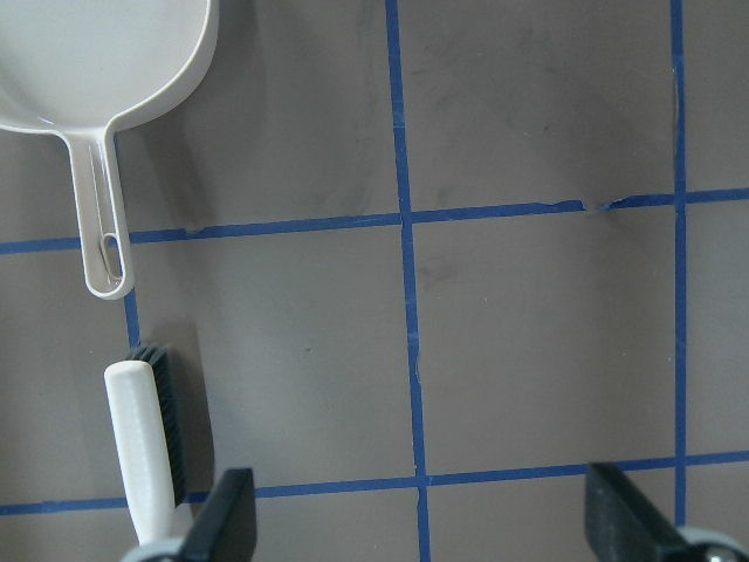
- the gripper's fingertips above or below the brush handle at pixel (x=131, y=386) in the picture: Below.
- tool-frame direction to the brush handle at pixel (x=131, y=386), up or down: Down.
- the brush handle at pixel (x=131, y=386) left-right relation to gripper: Left.
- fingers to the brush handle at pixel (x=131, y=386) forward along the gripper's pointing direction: 25.9 centimetres.
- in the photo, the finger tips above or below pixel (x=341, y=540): Above.
